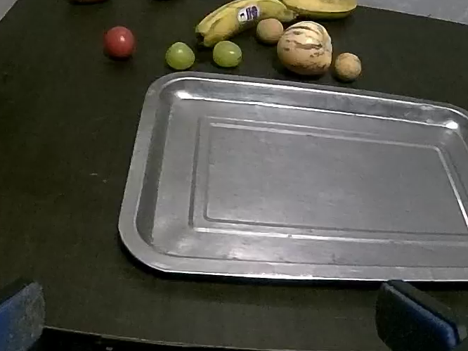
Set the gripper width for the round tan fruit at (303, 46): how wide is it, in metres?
0.050
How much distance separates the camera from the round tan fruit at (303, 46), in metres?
0.456
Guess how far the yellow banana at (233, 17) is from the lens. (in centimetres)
51.2
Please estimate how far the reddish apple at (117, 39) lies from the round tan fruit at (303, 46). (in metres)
0.173
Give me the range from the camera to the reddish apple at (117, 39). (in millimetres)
476
